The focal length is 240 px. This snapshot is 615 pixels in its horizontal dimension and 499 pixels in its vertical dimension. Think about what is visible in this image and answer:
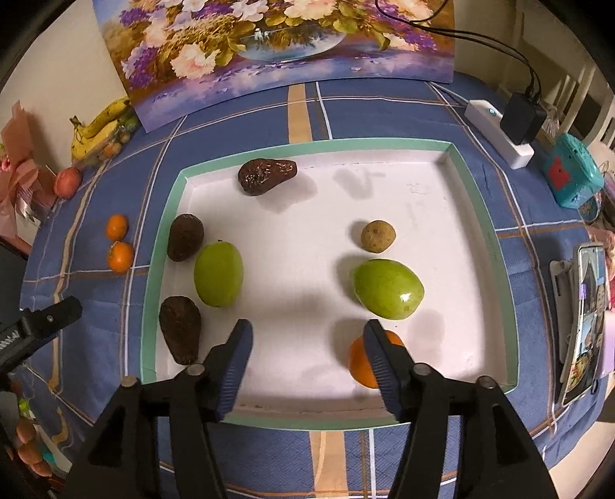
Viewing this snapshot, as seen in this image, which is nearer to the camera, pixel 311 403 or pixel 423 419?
pixel 423 419

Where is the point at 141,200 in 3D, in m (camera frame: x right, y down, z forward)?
(-0.226, -0.086, 0.256)

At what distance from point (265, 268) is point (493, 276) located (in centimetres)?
19.4

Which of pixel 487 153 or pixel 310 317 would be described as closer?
pixel 310 317

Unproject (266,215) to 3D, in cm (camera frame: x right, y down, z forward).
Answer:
(-3.7, -4.5, 21.3)

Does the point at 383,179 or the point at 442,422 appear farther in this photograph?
the point at 383,179

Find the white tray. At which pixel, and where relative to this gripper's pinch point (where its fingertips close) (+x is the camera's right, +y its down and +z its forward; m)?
[404, 184], offset (0.094, -0.113, 0.076)

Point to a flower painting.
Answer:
(277, 50)

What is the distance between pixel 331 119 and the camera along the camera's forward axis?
247mm

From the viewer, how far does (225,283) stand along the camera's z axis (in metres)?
0.16

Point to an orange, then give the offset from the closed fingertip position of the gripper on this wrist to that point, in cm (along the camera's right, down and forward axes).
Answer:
(359,365), offset (3.2, 2.6, 0.4)

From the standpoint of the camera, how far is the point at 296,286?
185 mm

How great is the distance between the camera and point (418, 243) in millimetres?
183

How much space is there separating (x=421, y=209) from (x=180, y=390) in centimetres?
21.8

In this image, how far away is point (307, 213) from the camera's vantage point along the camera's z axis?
0.680 ft

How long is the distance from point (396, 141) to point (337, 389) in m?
0.22

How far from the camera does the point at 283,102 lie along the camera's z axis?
28.2 cm

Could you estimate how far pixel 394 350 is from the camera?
0.09 meters

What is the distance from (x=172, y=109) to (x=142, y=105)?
68 mm

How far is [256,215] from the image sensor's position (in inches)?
8.44
